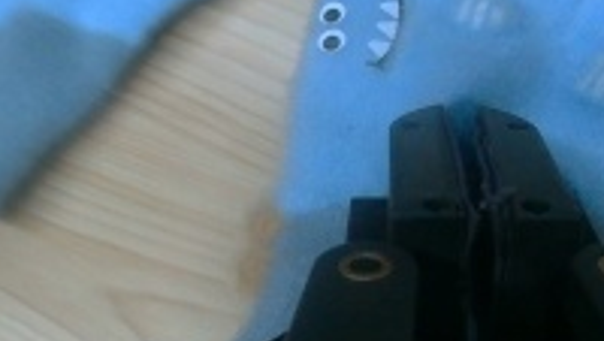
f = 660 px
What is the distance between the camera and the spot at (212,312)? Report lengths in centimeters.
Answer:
17.1 centimeters.
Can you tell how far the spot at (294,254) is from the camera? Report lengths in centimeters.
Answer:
17.0 centimeters.
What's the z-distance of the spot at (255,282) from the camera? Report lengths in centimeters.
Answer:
17.1 centimeters.
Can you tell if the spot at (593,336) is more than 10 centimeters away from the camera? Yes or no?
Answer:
No.
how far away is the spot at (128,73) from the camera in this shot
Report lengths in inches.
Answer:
8.0 inches.
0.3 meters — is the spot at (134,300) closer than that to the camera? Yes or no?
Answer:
Yes.
